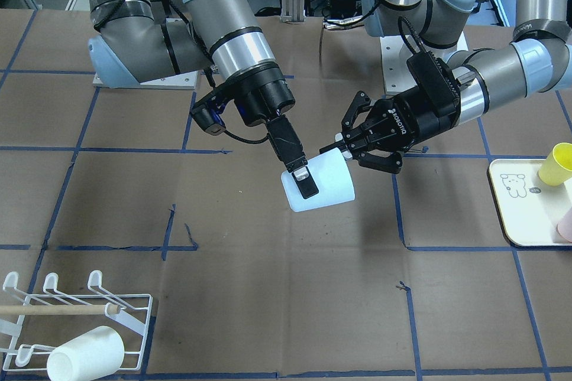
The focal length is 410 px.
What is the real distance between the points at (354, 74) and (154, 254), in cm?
66.6
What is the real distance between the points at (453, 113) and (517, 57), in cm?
11.1
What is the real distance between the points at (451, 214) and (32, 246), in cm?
87.4
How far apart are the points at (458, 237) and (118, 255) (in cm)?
70.8
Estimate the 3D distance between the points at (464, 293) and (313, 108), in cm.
55.7
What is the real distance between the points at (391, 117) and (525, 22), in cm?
29.8
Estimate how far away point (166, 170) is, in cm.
93.7
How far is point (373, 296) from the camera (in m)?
0.81
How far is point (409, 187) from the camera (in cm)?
94.0
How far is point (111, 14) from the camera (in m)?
0.56
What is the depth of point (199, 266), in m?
0.83
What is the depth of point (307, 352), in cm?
75.5
